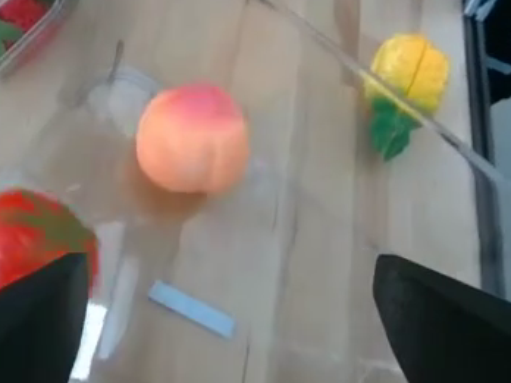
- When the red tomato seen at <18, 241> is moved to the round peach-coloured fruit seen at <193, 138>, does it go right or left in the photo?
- right
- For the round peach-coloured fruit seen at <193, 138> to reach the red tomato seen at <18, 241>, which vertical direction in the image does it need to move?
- down
